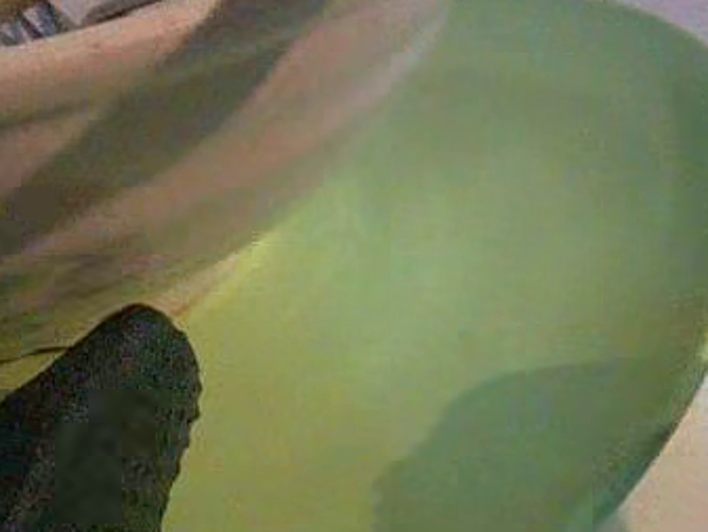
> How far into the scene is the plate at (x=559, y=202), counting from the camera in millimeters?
That's 148 mm.
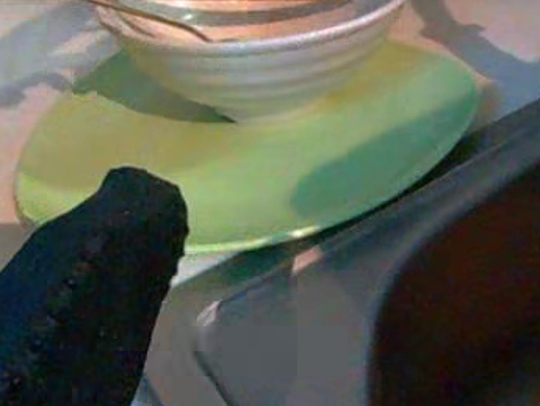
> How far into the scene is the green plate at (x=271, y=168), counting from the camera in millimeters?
That's 300 mm.
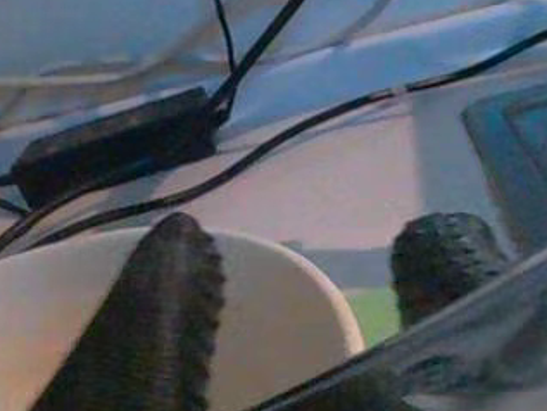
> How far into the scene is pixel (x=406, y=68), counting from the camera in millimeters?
That's 434 mm.
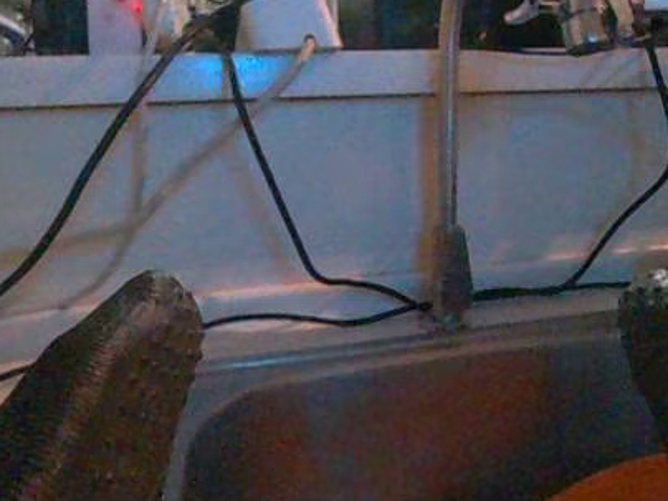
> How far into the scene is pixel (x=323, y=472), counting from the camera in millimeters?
That's 508 mm.
